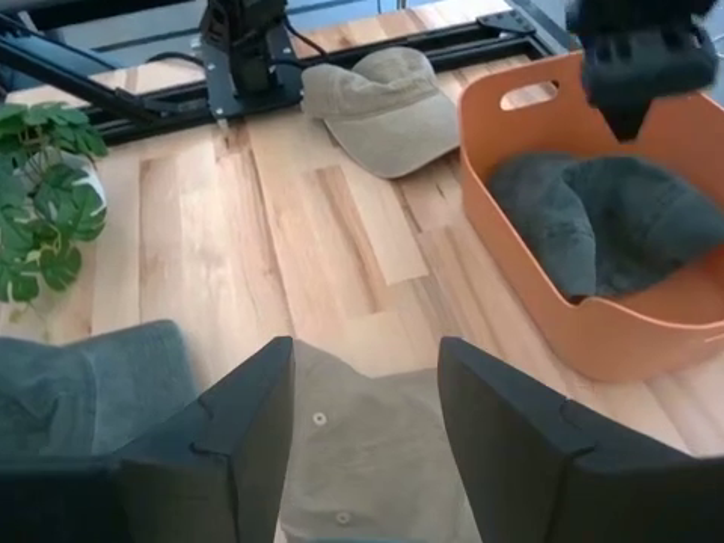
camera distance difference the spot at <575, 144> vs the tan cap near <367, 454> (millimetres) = 203
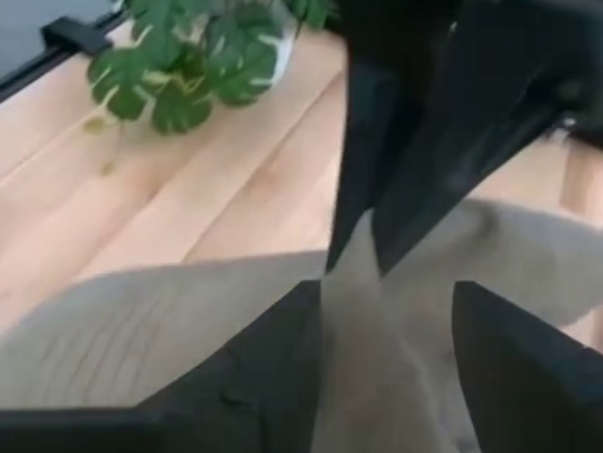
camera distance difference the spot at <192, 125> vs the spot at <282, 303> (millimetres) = 321
